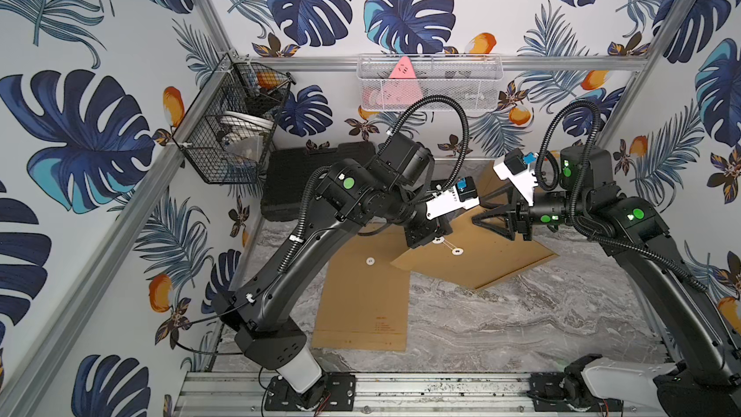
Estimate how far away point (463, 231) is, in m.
0.635
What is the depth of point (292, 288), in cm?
42.4
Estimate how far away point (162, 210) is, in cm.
71.1
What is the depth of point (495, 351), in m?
0.823
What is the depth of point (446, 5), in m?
0.844
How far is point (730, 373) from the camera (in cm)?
38.0
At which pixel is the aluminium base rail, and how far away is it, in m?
(402, 393), 0.773 m
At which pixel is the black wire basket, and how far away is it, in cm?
(221, 140), 85.8 cm
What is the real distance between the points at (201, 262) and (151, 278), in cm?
16.5
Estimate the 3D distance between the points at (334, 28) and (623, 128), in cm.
97.8
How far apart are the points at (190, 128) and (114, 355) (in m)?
0.474
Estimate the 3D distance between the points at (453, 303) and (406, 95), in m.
0.583
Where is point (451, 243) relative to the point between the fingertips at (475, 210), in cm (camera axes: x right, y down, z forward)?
-4.0, 6.8, 4.4
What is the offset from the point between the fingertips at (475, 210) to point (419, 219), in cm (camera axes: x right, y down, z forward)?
-10.5, 1.1, -8.0
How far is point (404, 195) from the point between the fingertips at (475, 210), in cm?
16.8
